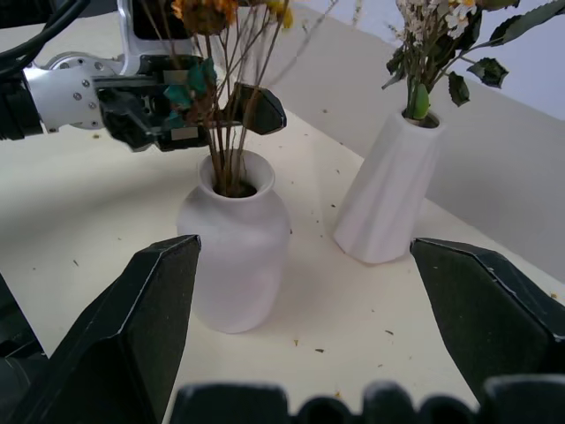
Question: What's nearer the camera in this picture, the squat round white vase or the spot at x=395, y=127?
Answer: the squat round white vase

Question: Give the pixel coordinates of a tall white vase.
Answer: x=388, y=190

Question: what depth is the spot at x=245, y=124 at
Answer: about 22.0 centimeters

